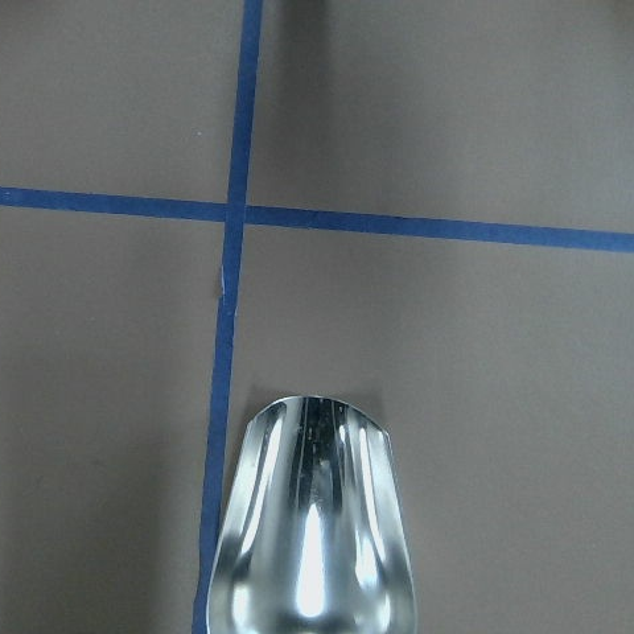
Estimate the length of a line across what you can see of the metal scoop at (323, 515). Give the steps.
True span ≈ 9.2 cm
Edges: (223, 515), (400, 515)
Span in the image = 400 − 223 = 177 px
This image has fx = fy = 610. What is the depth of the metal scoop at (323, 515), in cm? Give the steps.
Distance from the camera = focal length × true span ÷ span in the image = 610 × 9.2 ÷ 177 = 31.7 cm
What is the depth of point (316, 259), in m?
0.33
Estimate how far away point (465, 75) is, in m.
0.33
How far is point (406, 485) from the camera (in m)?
0.33
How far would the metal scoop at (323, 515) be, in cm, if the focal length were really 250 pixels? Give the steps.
Distance from the camera = focal length × true span ÷ span in the image = 250 × 9.2 ÷ 177 = 13.0 cm
